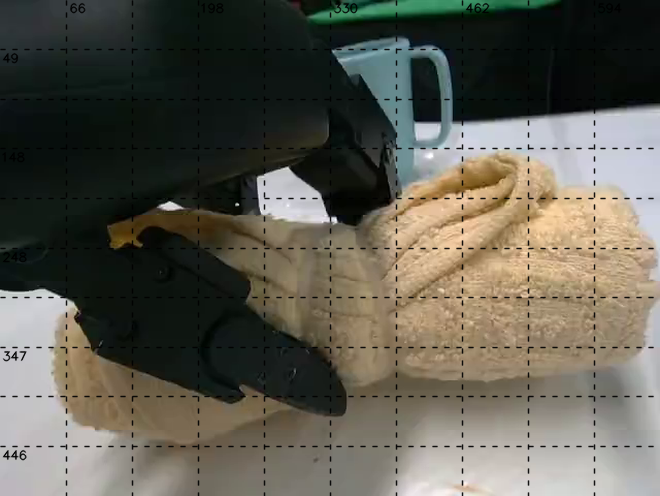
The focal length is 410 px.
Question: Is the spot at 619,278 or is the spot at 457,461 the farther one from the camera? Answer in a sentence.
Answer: The spot at 457,461 lies farther out.

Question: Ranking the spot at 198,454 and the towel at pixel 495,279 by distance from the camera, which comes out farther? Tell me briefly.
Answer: Looks like the spot at 198,454.

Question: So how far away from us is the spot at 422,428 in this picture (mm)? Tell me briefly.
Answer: 136 millimetres, roughly.

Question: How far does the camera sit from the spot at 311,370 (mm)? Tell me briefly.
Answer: 104 millimetres.

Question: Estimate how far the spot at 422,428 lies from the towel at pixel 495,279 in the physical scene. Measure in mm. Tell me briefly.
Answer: Roughly 62 millimetres in a straight line.

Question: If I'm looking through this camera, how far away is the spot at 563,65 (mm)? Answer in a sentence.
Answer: I'd estimate 586 millimetres.

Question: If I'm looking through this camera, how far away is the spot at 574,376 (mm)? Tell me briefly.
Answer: Looks like 139 millimetres.

